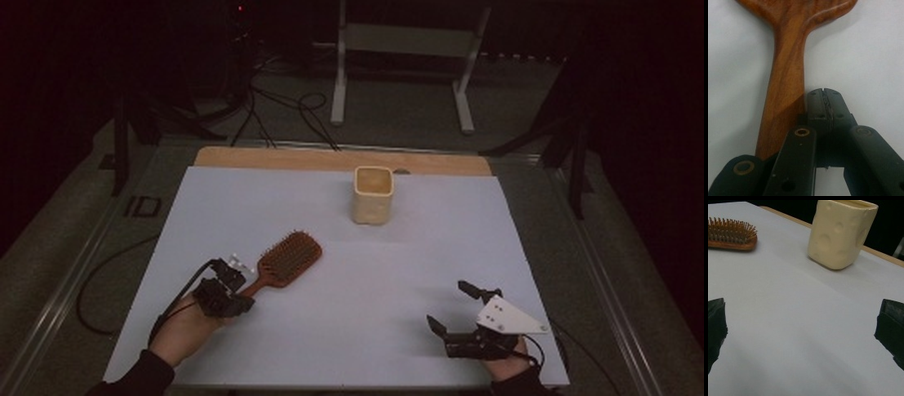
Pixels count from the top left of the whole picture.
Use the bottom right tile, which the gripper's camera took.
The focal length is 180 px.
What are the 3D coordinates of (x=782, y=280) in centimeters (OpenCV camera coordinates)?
(-3.8, -2.8, 28.2)

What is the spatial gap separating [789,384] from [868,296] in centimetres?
19.5

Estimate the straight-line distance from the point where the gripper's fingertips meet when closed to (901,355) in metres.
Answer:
0.059

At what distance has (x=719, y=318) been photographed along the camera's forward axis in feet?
0.256

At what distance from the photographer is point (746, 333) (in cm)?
18.8

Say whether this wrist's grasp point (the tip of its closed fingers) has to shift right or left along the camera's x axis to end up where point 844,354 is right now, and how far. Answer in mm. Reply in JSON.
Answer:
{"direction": "right", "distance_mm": 46}

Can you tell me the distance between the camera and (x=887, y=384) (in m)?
0.180

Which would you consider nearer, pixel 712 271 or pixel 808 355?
pixel 808 355

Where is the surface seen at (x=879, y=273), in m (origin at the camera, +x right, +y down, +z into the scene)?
(0.142, -0.049, 0.370)

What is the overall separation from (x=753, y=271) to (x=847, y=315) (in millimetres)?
162

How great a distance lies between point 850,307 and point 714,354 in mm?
216

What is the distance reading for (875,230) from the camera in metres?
1.686

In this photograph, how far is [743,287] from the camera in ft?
0.810

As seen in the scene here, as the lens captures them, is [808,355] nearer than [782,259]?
Yes

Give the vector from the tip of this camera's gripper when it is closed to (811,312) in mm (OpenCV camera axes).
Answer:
(12, 12, 125)

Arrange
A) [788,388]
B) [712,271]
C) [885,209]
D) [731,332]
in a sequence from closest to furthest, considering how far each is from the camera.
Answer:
[788,388], [731,332], [712,271], [885,209]

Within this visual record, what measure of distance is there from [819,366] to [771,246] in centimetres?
28.2

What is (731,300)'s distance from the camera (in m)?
0.221

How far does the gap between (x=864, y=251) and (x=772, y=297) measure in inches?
11.80

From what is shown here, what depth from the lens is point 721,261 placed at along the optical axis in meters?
0.290

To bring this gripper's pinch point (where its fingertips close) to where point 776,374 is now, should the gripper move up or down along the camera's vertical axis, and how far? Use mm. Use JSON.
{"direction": "down", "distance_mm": 64}

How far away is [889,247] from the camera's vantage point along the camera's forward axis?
1660 millimetres

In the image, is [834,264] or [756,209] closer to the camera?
[834,264]

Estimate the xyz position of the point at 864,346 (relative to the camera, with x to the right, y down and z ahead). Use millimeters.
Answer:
(65, 55, 211)

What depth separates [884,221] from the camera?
62.40 inches

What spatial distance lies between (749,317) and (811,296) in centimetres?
9.9

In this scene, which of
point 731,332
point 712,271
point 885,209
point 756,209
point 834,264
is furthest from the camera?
point 885,209
